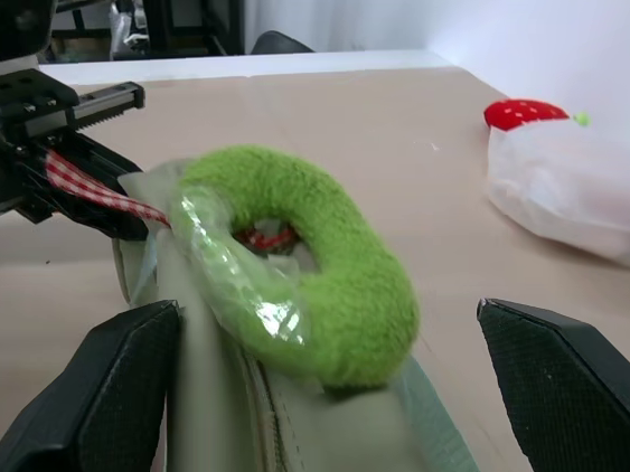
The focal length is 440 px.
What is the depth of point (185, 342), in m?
0.09
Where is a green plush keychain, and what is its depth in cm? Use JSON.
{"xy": [339, 324], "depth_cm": 9.1}
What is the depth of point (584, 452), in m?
0.07
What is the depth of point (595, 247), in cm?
35.3
